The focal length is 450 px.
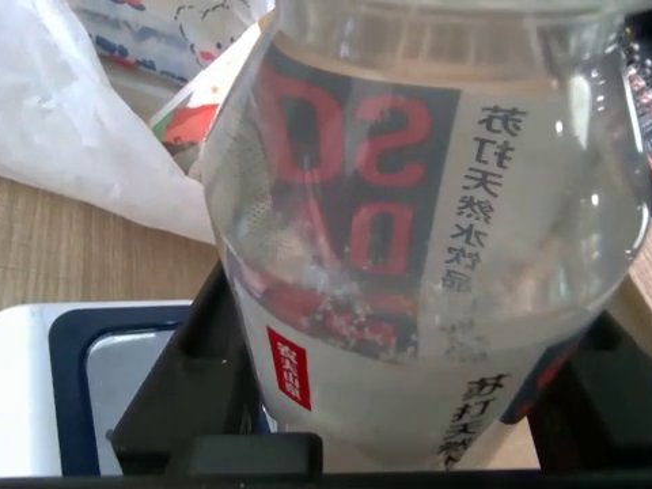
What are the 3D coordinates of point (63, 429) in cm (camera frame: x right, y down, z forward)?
(-9.1, 6.4, 15.6)

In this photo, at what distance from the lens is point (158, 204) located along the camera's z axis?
245 mm

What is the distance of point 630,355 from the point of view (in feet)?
0.25

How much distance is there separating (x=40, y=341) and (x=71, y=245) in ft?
0.35

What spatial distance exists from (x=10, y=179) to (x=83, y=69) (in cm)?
8.8

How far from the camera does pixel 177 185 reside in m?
0.23

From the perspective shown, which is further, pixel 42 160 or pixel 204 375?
pixel 42 160

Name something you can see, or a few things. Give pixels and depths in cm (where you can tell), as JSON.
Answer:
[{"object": "clear water bottle", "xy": [429, 232]}, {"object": "bag", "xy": [42, 110], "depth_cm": 20.0}, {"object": "scanner", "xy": [56, 387], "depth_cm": 16.1}]

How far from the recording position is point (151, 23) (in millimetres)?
358

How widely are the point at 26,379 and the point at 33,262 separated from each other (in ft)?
0.32

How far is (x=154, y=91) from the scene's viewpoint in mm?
371

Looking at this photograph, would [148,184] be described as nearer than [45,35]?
No

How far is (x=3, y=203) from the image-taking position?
0.23 m

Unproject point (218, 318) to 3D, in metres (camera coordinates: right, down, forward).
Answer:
(-0.021, 0.015, 0.088)

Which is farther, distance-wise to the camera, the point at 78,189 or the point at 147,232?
the point at 147,232

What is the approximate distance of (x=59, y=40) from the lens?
0.622 feet

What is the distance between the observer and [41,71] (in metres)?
0.19

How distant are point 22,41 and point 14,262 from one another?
0.11 meters
